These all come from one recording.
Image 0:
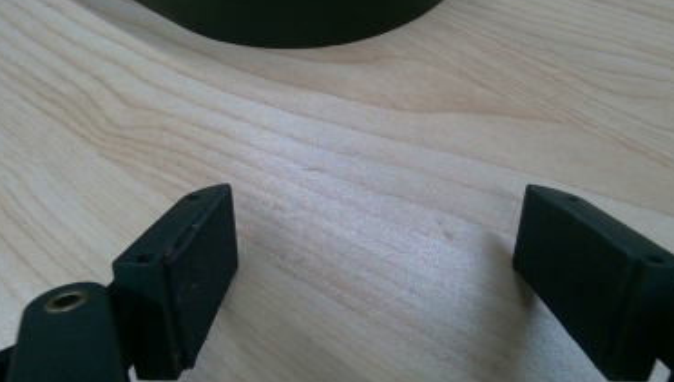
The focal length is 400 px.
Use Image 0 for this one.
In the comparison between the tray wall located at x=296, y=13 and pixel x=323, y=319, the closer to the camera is pixel x=323, y=319.
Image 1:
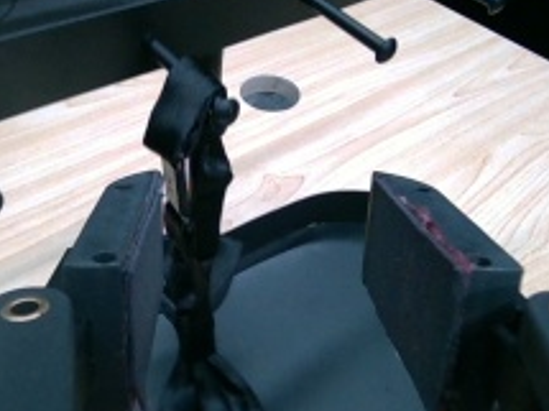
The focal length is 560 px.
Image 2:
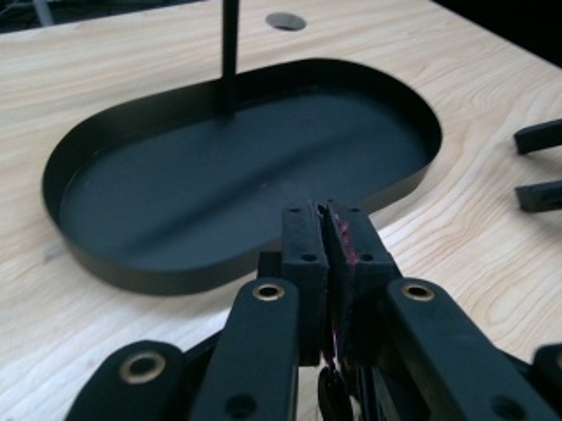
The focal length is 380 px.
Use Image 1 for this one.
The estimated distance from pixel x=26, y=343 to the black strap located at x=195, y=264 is 143 mm.
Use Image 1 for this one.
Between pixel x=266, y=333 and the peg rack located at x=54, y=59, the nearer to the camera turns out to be the peg rack located at x=54, y=59.
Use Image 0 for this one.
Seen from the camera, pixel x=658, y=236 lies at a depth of 104 mm.
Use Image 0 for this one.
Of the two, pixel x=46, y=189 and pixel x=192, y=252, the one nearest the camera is pixel x=192, y=252.
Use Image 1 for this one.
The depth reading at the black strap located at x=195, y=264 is 203 mm.
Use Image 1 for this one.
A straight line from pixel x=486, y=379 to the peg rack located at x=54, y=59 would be 126 mm long.
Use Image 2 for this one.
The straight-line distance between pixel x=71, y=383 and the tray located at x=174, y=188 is 132 mm.
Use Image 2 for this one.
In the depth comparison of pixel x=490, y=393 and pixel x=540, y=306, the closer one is pixel x=490, y=393.
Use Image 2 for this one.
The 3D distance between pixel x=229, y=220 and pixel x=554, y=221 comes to 252 mm.
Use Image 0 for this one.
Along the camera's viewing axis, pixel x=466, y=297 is 98 mm out.
